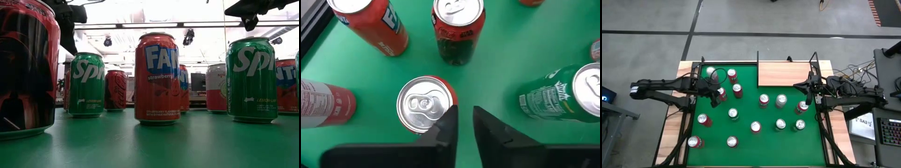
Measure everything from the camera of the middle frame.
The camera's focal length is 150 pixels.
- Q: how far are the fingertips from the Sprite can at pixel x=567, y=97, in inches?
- About 4.8 in straight-line.
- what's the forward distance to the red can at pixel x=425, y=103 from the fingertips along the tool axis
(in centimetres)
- The red can at pixel x=425, y=103 is 3.4 cm ahead.
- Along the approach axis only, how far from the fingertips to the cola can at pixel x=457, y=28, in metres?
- That'd be 0.083 m.
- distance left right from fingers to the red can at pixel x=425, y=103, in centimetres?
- Roughly 3.6 cm left.
